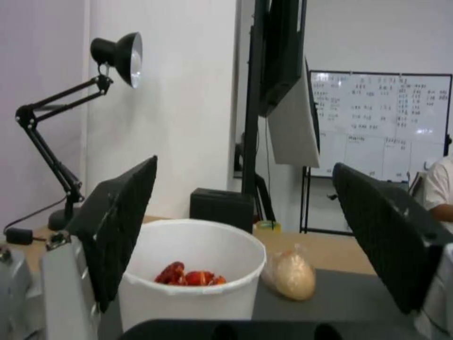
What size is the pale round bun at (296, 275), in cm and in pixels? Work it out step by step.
Actual size ≈ 8.1 cm
Endpoints: (273, 275), (314, 275)
Size in the image = 314 - 273 = 41 px
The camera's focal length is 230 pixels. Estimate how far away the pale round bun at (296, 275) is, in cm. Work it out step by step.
Distance = focal length · actual size / size in the image = 230 · 8.1 / 41 = 45.4 cm
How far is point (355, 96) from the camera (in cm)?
270.8
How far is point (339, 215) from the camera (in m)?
2.958
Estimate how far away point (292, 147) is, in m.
1.960
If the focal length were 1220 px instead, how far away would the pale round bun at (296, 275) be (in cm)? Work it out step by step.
Distance = focal length · actual size / size in the image = 1220 · 8.1 / 41 = 241.0 cm
